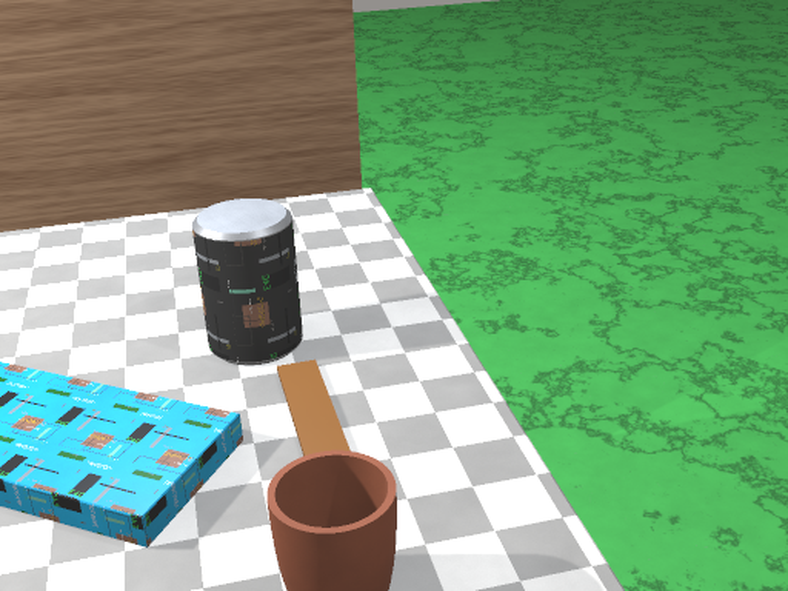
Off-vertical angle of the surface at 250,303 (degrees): 0
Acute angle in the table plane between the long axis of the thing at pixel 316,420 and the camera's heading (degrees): 14
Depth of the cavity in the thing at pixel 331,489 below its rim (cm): 6.4
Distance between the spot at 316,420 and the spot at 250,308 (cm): 10.5
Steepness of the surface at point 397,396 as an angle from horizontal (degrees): 0
